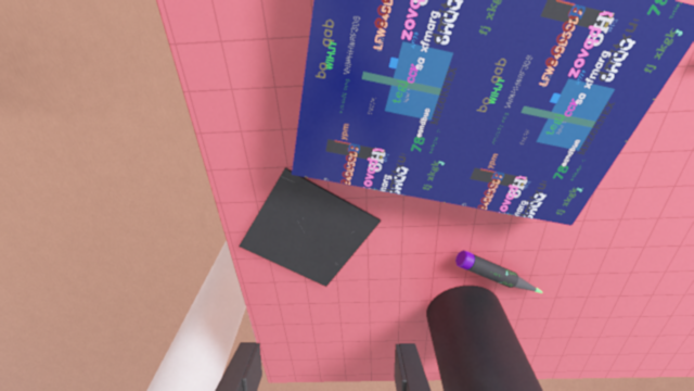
Query: I'd like to know which is nearer the camera: the tile @ (308,228) or the book @ (483,96). Use a full sentence.
Result: Between the tile @ (308,228) and the book @ (483,96), the lens is nearest to the book.
Query: Distance, the book @ (483,96) to the marker @ (492,272)? Use a full sentence.
Result: From the book @ (483,96) to the marker @ (492,272) it is 6.5 in.
Query: between the point at (432,36) and the point at (643,155) which is further from camera
Use a full sentence.
Result: Of the pair the point at (432,36) and the point at (643,155), the one farther out is the point at (643,155).
Query: Range to the mug @ (477,343)? Use a full sentence.
Result: The depth of the mug @ (477,343) is 10.7 in.
Query: How far from the camera would you say the point at (16,210) is? Use a full sentence.
Result: Relative to the camera, the point at (16,210) sits at a depth of 55.3 in.
Query: Compare the depth of the marker @ (492,272) and the point at (214,224). Which is farther? Use a full sentence.
Result: In this photo, of the marker @ (492,272) and the point at (214,224), the more distant one is the point at (214,224).
Query: Give me the range from the camera to the point at (446,378). Use a full sentence.
Result: Along the camera's viewing axis, the point at (446,378) is 10.8 in out.
Query: Let me know whether the point at (56,272) is farther from the camera than 40 in.
Result: Yes.
